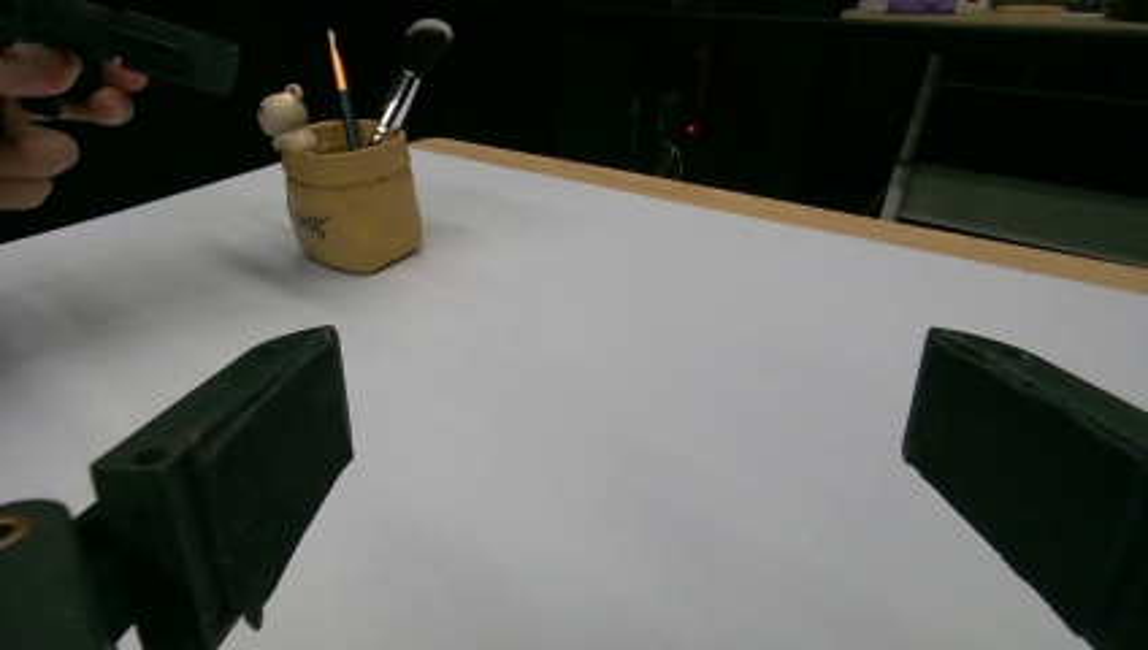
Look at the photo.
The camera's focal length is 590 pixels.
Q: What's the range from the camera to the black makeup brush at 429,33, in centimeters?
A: 34.6 cm
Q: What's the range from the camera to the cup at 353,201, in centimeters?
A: 34.2 cm
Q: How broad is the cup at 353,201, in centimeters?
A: 7.8 cm
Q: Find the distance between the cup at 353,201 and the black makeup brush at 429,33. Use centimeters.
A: 10.9 cm
